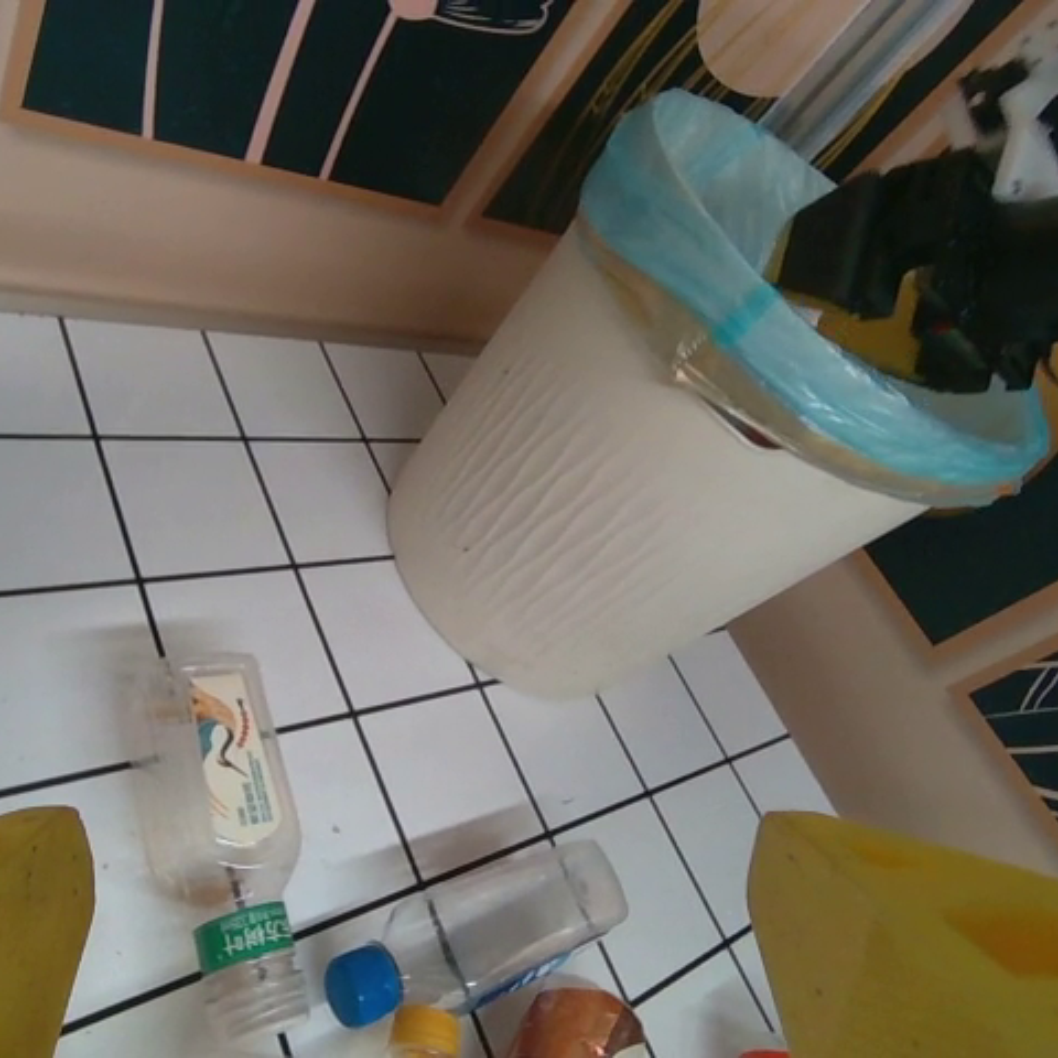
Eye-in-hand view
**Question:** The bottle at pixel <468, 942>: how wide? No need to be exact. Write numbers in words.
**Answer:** fifty-nine millimetres

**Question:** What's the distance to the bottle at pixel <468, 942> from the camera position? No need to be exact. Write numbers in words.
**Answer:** four hundred fourteen millimetres

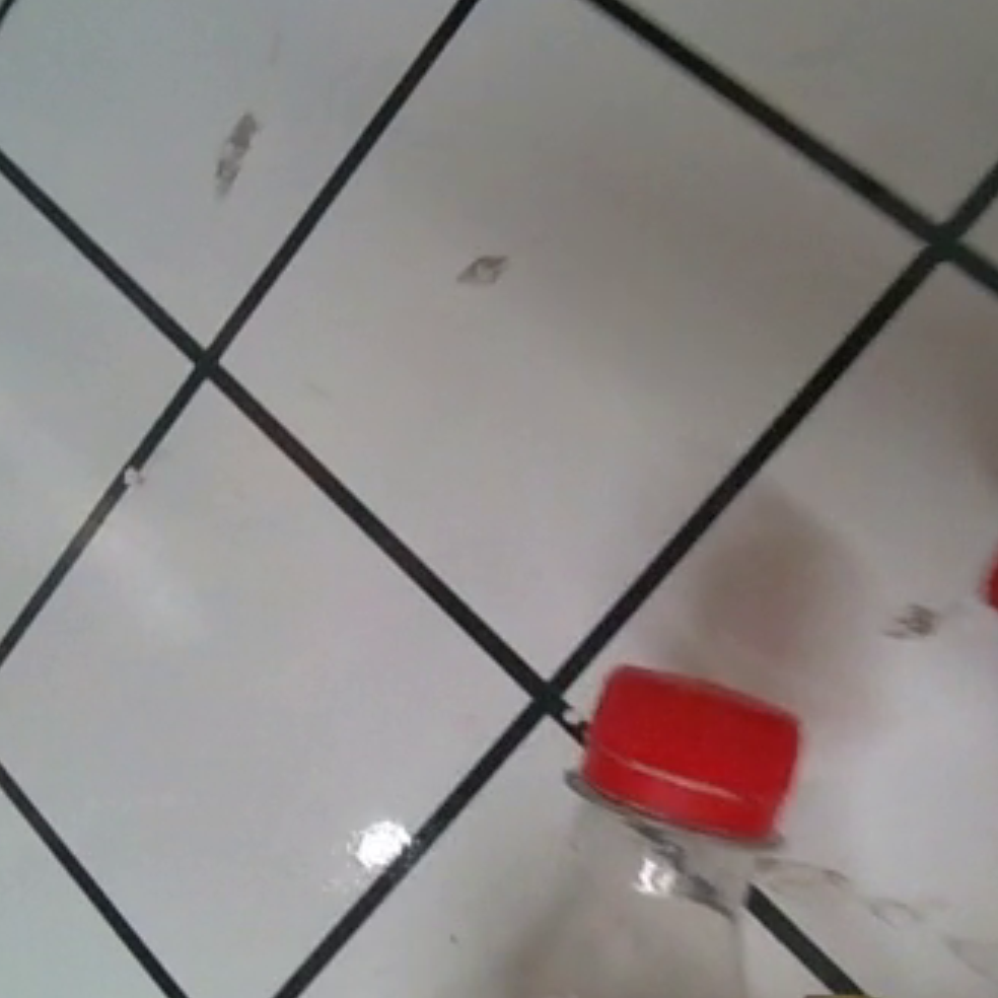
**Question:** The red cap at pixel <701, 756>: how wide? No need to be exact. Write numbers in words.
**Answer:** twenty millimetres

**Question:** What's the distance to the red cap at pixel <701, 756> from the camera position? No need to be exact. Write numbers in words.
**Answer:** one hundred sixty-two millimetres

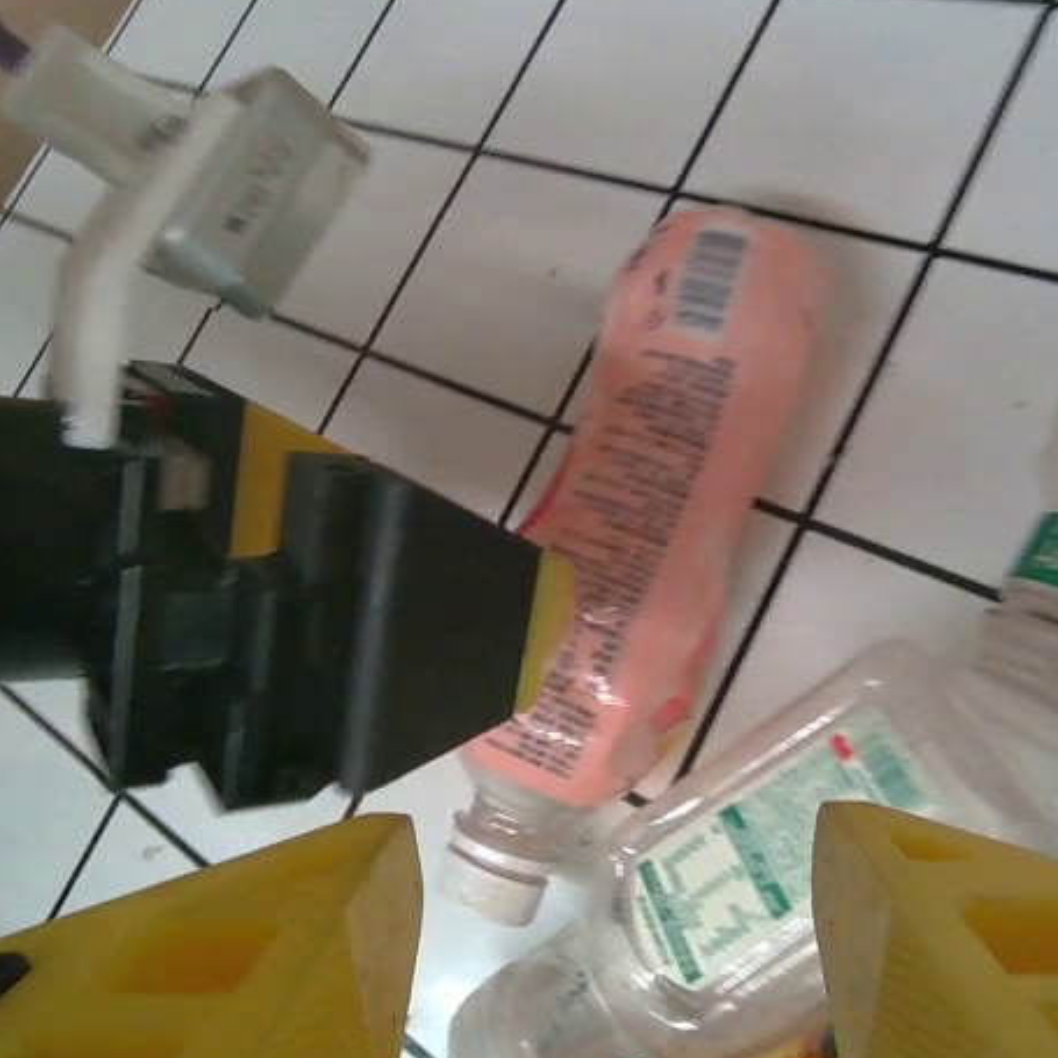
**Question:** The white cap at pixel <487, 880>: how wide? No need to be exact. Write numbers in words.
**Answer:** seventeen millimetres

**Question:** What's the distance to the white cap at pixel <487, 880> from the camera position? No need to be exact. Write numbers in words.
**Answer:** two hundred forty-five millimetres

